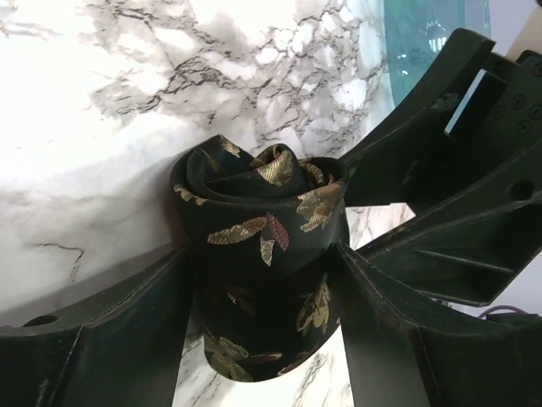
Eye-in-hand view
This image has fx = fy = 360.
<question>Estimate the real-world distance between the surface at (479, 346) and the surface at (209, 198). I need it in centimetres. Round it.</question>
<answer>9 cm.</answer>
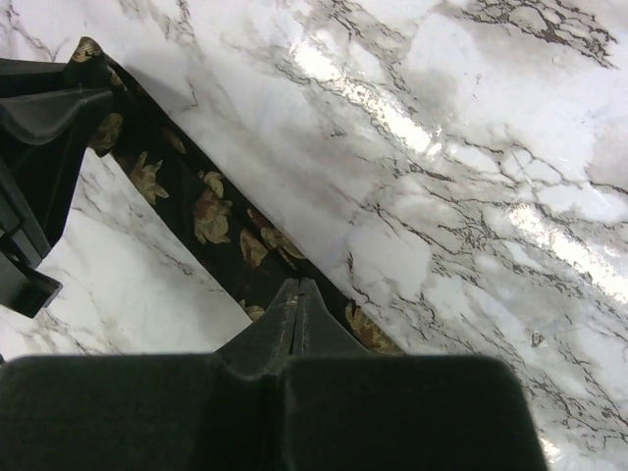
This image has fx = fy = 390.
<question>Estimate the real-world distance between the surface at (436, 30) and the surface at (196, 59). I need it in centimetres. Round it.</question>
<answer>13 cm.</answer>
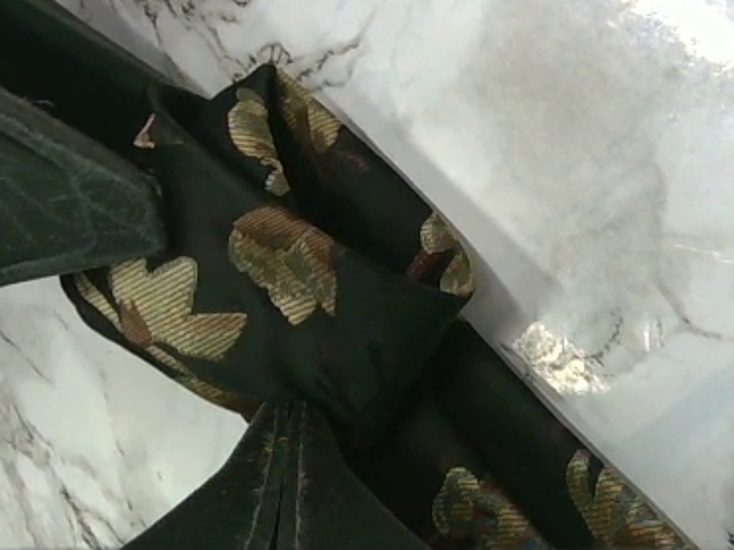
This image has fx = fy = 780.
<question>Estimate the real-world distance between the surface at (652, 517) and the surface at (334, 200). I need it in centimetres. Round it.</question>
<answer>8 cm.</answer>
